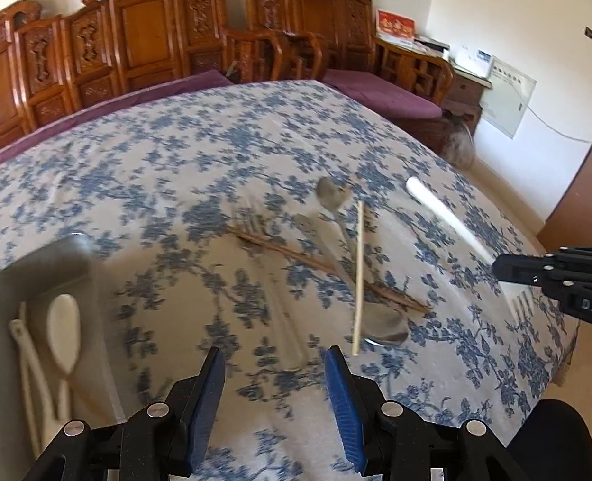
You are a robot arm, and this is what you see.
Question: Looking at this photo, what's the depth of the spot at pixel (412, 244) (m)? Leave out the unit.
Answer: 0.307

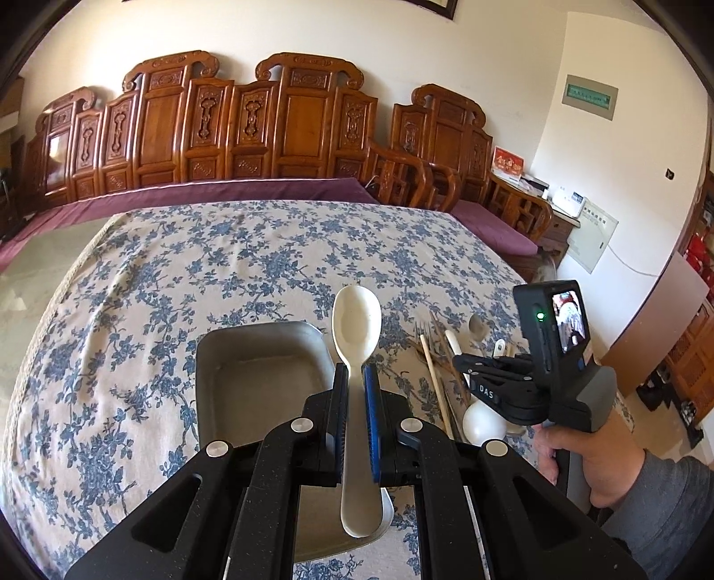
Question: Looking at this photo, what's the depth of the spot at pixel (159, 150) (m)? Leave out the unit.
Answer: 0.877

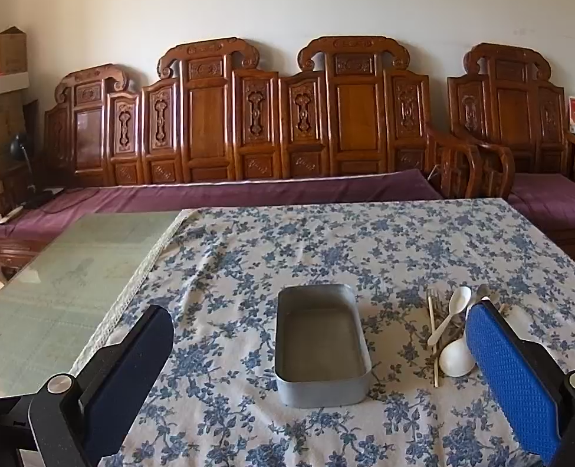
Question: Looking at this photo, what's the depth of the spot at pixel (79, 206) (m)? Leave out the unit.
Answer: 1.504

